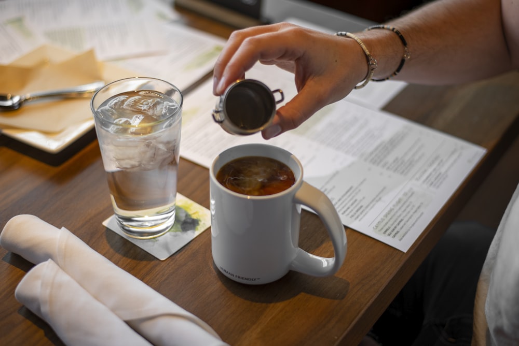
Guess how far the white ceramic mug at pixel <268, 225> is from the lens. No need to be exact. roughly 64 centimeters
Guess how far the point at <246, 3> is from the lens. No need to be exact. roughly 111 centimeters
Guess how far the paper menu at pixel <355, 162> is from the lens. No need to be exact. roughly 85 centimeters
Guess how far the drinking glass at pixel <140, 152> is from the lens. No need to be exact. roughly 67 centimeters
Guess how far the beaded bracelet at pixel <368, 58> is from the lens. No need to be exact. roughly 80 centimeters
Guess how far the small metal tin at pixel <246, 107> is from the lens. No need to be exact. roughly 65 centimeters
